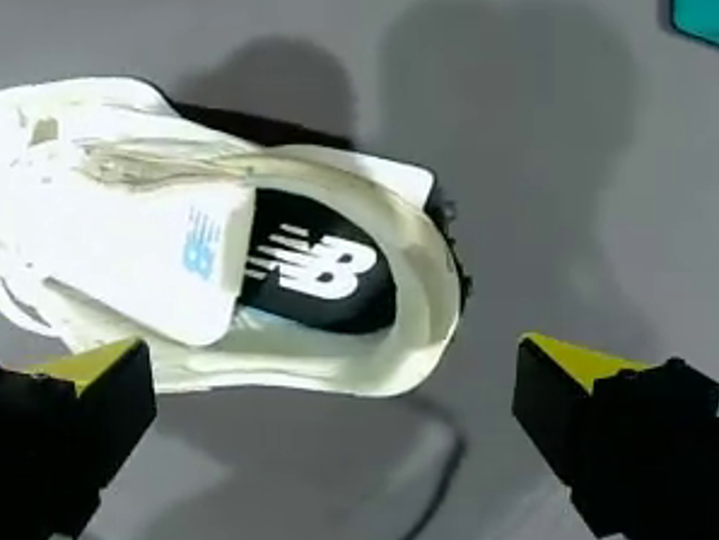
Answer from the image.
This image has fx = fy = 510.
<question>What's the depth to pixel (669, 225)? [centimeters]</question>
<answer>27.3 cm</answer>
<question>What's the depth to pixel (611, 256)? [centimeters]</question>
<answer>27.7 cm</answer>
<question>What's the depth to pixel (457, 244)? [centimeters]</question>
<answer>27.1 cm</answer>
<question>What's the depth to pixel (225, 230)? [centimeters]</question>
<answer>17.9 cm</answer>
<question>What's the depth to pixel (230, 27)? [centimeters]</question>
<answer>23.1 cm</answer>
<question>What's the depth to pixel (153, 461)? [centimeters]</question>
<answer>31.2 cm</answer>
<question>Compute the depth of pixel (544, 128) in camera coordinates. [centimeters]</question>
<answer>25.3 cm</answer>
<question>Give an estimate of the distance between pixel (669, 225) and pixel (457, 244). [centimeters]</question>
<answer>13.8 cm</answer>
